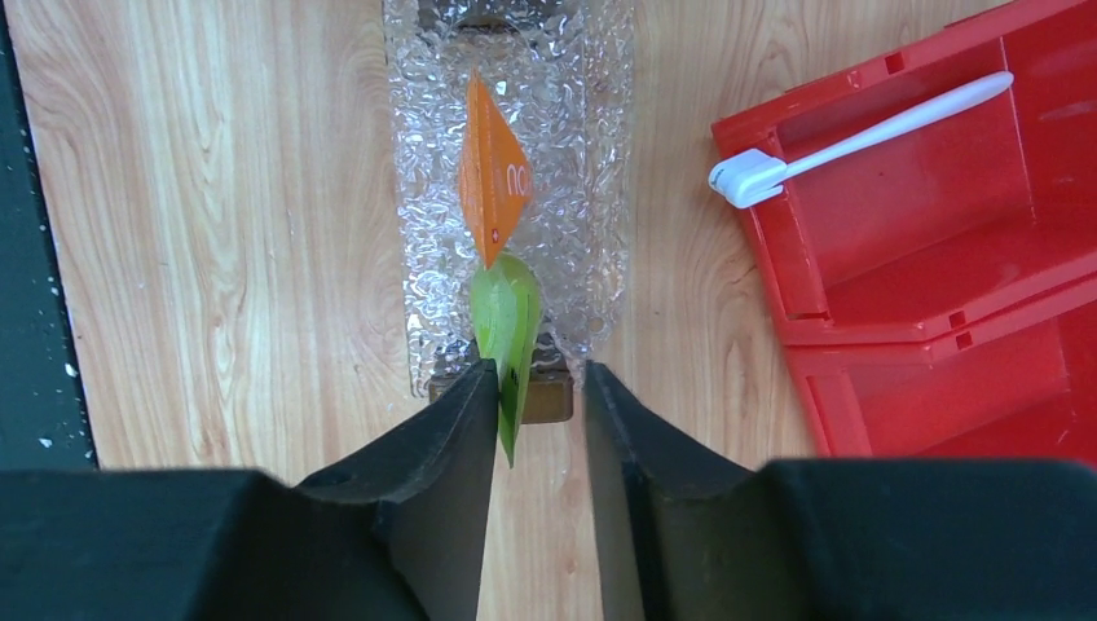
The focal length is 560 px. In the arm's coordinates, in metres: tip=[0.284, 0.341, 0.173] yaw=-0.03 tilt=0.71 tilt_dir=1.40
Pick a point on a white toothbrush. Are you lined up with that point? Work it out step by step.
White toothbrush: pixel (748, 177)
Where the gripper would land if it went straight down: (501, 291)
Error right in the image ≈ 0.105 m
Error up in the image ≈ 0.056 m
Image right, in the arm's axes = (cos(yaw), sin(yaw)) = (cos(-0.03), sin(-0.03)) = (1.000, -0.030)
Image up, in the arm's axes = (-sin(yaw), cos(yaw)) = (0.030, 1.000)
Move = error right × image right + error up × image up = 0.105 × (1.000, -0.030) + 0.056 × (0.030, 1.000) = (0.107, 0.053) m
New position = tip + move = (0.284, 0.341) + (0.107, 0.053) = (0.391, 0.394) m
Distance to move = √(0.107² + 0.053²) = 0.119 m
Lined up (within 0.02 m)? 0.119 ≥ 0.02, so no
